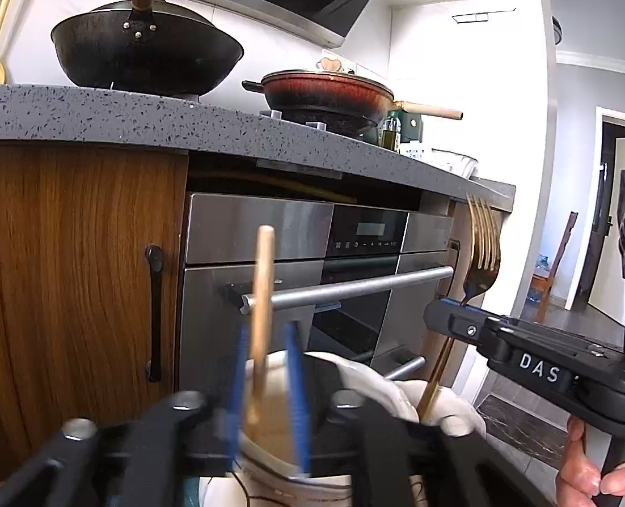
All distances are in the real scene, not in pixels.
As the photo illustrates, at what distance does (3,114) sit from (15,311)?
0.174 m

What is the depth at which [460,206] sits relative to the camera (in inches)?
29.33

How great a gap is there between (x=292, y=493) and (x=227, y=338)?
31.4 cm

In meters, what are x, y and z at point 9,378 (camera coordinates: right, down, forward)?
(-0.287, 0.126, 0.227)

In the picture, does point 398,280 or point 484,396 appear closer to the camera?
point 398,280

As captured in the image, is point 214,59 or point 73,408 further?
point 214,59

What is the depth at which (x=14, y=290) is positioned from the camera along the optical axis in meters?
0.220

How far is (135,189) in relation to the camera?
0.279 metres

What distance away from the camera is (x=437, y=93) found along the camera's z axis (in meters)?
1.148

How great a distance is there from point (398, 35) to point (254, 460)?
5.064ft

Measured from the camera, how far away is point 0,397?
0.220 metres

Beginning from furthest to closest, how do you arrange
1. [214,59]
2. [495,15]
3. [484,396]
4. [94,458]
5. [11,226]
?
[484,396] → [495,15] → [214,59] → [11,226] → [94,458]

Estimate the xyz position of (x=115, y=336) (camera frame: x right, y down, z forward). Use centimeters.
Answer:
(-19.3, 8.5, 30.0)

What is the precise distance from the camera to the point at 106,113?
0.719 ft

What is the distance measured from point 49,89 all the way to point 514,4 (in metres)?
1.361

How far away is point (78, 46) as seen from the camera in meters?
0.365

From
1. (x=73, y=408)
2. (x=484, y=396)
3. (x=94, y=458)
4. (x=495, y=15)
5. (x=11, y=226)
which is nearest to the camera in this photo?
(x=94, y=458)

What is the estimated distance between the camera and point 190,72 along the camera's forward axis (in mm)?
481

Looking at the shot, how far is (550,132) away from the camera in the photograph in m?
0.925

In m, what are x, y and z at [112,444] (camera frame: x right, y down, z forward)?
(-0.048, 0.048, 0.067)

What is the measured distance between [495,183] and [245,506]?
1.154 meters

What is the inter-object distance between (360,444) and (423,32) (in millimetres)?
1479
